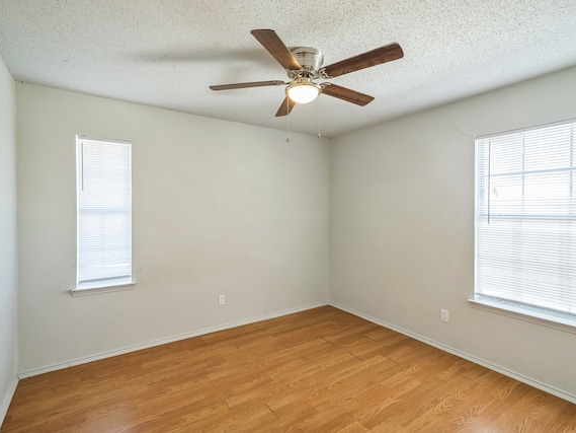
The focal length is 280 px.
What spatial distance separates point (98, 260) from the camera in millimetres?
2731

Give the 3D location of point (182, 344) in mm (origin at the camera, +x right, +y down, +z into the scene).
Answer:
(-1128, 1366, 3026)

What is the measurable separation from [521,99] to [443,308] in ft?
6.65

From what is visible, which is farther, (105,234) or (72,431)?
(105,234)

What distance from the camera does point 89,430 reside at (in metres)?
1.83

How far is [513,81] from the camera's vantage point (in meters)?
2.37

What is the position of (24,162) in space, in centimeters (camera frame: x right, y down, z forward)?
(-222, -45, 237)

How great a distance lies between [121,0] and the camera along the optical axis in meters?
1.45

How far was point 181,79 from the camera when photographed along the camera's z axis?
2318mm

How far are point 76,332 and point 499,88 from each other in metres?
4.39

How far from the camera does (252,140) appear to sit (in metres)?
3.62

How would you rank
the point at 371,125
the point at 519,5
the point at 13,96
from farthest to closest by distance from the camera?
the point at 371,125 > the point at 13,96 > the point at 519,5

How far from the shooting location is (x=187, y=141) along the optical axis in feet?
10.3

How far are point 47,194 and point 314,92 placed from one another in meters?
2.44

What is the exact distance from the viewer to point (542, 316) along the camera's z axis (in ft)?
7.42

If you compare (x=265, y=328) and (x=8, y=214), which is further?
(x=265, y=328)

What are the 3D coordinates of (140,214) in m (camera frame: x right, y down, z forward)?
(-1.51, -0.02, 2.89)

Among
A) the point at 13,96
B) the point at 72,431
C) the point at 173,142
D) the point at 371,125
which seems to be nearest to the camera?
the point at 72,431

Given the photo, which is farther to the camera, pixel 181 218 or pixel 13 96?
pixel 181 218

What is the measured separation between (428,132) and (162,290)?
331cm

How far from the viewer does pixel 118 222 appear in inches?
110

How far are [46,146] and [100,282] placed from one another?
4.31 feet

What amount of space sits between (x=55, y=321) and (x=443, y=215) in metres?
3.82
